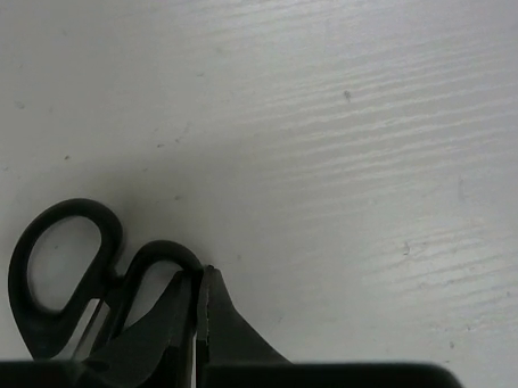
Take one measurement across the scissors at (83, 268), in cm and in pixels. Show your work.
True size ~ 4.4 cm
Edges: (39, 215), (125, 320)
Apparent size = sqrt((125 - 39)**2 + (320 - 215)**2) = 136 px
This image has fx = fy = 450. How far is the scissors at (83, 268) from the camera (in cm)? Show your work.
Depth = focal length * true size / apparent size = 450 * 4.4 / 136 = 14.6 cm
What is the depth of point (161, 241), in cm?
14.8
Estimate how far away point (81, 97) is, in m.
0.138
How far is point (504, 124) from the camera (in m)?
0.136
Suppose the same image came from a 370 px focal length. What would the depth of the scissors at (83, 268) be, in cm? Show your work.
Depth = focal length * true size / apparent size = 370 * 4.4 / 136 = 12.0 cm
